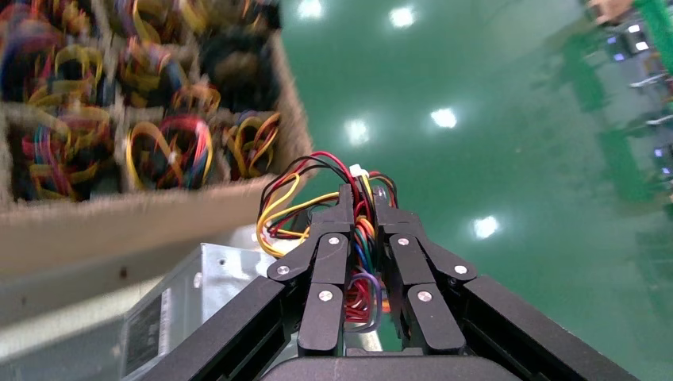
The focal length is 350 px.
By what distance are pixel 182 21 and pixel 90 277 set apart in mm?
308

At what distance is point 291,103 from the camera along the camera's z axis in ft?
1.506

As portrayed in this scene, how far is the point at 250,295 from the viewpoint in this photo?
0.090 metres

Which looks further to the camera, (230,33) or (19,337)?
(230,33)

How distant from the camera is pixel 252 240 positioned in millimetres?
452

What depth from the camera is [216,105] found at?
425 mm

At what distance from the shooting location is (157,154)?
36.7 centimetres

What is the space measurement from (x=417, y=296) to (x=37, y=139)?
1.307ft

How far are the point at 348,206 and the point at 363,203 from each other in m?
0.014

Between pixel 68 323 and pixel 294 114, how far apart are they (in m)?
0.334

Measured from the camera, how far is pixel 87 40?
364 mm

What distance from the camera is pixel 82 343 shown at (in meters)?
0.341

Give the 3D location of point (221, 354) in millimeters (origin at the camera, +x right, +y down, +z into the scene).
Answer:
(-25, 34, 74)

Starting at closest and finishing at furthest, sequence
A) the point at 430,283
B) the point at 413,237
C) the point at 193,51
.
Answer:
the point at 430,283 → the point at 413,237 → the point at 193,51

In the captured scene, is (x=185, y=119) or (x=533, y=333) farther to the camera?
(x=185, y=119)

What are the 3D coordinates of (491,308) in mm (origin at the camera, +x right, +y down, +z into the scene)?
(38, 28, 85)

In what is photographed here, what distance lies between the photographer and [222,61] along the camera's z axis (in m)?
0.426

